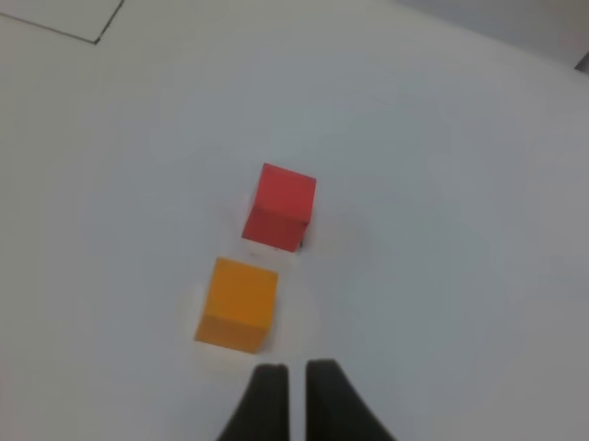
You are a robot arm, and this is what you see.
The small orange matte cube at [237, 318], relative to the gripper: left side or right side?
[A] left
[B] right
A
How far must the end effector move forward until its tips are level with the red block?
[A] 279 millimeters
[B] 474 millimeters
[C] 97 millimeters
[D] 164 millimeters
A
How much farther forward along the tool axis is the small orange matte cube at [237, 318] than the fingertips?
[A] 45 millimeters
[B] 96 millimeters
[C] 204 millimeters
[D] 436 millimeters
C
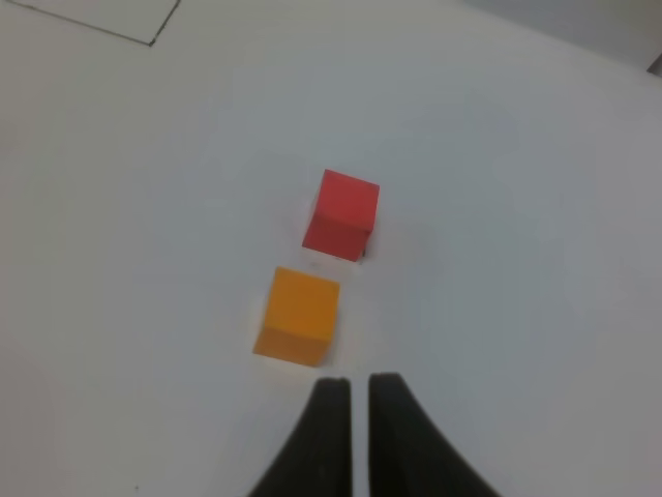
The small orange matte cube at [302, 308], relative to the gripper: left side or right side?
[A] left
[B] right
A
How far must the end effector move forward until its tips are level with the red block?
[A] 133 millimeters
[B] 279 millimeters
B
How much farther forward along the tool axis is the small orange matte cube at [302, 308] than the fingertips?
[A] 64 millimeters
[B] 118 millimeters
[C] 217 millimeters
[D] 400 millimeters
C
